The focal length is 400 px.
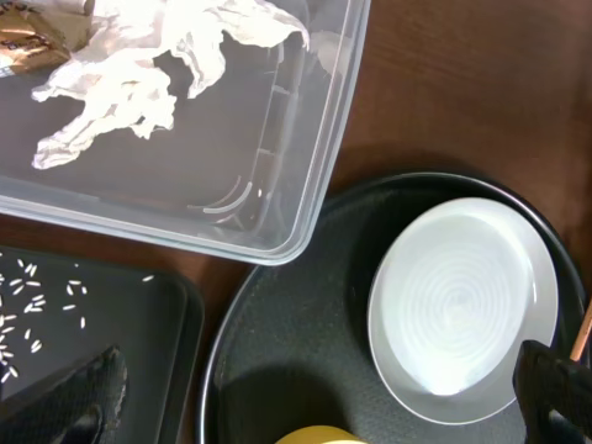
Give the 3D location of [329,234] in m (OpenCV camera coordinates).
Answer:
(0.027, 0.010, 0.309)

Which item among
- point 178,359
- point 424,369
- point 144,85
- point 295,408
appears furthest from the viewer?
point 424,369

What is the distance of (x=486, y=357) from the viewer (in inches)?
13.65

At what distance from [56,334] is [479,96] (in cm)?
37.6

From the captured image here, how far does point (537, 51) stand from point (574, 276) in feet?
0.71

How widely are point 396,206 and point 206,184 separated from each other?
15.0cm

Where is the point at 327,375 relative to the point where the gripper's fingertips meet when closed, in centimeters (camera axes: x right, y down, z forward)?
(1.9, 8.6, 21.7)

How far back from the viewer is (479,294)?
0.34 meters

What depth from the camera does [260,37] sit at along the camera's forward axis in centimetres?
27.4

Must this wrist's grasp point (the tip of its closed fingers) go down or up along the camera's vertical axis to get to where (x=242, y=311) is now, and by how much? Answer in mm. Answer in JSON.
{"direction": "down", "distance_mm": 30}

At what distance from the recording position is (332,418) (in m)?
0.31

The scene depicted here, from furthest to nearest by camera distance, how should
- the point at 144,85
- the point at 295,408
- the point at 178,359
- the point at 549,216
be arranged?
the point at 549,216
the point at 295,408
the point at 178,359
the point at 144,85

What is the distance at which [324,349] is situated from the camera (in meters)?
0.31

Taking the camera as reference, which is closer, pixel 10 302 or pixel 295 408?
pixel 10 302

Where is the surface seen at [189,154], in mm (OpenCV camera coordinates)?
(-73, -46, 281)

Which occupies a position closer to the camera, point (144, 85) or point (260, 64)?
point (144, 85)

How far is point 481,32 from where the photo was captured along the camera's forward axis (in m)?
0.35

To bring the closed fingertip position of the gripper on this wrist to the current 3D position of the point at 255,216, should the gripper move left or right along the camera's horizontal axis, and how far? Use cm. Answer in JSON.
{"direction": "left", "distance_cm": 3.4}

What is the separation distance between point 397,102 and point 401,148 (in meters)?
0.04

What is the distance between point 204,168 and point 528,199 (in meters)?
0.29

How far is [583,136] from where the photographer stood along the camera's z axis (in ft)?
1.25

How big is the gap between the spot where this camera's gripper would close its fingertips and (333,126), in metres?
0.13

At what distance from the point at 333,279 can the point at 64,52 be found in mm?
224

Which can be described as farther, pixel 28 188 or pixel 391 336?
pixel 391 336

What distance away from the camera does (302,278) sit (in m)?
0.30

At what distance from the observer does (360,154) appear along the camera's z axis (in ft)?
1.04

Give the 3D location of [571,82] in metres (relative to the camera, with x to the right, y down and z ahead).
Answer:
(0.274, -0.139, 0.376)
